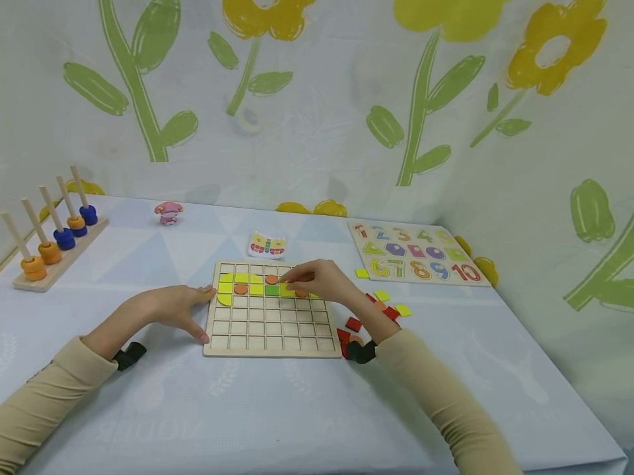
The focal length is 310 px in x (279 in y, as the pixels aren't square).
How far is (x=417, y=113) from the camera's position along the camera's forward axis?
2.376ft

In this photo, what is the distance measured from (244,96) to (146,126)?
0.222 meters

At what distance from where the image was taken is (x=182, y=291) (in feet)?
1.462

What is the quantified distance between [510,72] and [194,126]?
0.711m

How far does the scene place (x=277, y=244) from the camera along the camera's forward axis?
0.698 meters

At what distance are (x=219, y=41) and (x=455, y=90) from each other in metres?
0.507

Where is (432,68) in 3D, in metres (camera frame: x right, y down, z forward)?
(0.238, -0.393, 0.676)

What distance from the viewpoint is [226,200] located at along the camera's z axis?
0.775 m

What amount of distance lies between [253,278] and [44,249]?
36.1cm

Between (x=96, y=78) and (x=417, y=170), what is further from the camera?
(x=417, y=170)

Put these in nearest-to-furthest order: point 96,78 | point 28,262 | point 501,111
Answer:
point 28,262
point 96,78
point 501,111

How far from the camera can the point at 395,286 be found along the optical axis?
68.4 cm

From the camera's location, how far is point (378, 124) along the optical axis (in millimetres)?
728

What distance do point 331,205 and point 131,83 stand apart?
540 millimetres

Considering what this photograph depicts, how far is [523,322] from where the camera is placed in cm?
67.8

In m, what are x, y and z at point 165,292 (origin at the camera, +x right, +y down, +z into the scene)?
(-0.214, 0.087, 0.416)

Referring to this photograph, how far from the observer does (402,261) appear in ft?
2.445

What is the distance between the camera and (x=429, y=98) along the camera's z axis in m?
0.705

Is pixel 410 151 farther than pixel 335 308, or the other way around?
pixel 410 151

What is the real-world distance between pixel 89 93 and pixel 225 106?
26.0cm

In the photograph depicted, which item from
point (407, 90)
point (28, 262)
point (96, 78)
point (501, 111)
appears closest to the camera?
point (28, 262)

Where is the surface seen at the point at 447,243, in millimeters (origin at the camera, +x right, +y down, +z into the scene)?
(339, 18, 856)
